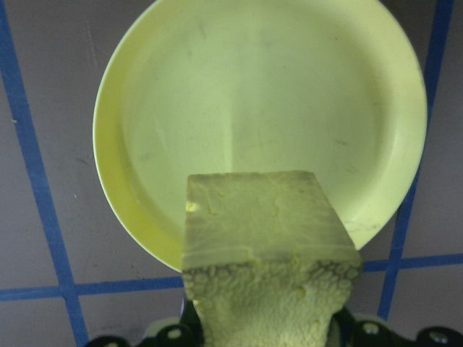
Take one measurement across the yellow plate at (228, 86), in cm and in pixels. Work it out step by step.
True size ≈ 18.5 cm
Edge pixels: (93, 134), (424, 134)
Size in pixels = 424 - 93 = 331 px
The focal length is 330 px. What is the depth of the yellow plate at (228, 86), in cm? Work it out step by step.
Distance from the camera = focal length × true size / size in pixels = 330 × 18.5 / 331 = 18.4 cm
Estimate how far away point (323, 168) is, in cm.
21.3
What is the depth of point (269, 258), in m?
0.109
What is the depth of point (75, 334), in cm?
25.1
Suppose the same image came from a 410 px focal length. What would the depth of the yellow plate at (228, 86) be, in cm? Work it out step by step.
Distance from the camera = focal length × true size / size in pixels = 410 × 18.5 / 331 = 22.9 cm
